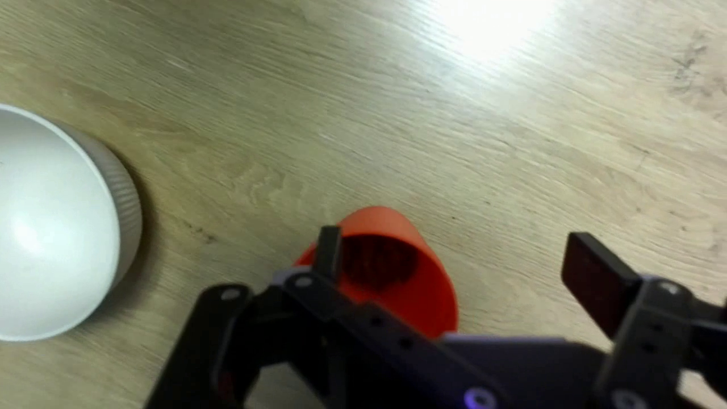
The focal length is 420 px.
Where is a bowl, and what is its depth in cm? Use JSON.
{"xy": [57, 228], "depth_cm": 31.1}
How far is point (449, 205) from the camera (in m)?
0.294
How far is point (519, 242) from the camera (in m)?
0.295
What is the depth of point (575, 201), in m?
0.287
